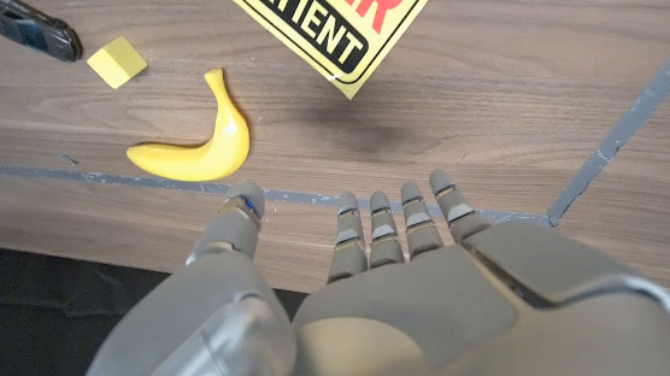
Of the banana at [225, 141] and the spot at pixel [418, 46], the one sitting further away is the banana at [225, 141].
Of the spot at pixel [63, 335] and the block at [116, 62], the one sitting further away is the spot at pixel [63, 335].
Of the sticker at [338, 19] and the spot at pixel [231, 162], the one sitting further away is the spot at pixel [231, 162].
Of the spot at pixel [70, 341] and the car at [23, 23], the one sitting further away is the spot at pixel [70, 341].
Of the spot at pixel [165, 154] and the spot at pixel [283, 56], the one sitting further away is the spot at pixel [165, 154].
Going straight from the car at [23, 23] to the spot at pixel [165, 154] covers 13.3 cm.
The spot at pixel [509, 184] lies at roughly 27.7 cm from the camera.
